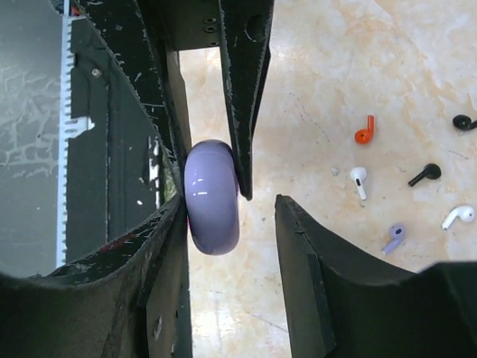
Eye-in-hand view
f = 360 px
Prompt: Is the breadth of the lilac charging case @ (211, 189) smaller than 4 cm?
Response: yes

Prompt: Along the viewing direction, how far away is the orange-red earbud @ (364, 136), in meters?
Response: around 0.357 m

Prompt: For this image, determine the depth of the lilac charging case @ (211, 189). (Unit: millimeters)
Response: around 136 mm

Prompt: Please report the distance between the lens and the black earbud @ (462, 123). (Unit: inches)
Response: around 13.5 in

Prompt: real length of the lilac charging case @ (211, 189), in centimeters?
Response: around 4.7 cm

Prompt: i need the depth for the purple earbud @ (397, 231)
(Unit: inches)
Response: around 13.4 in

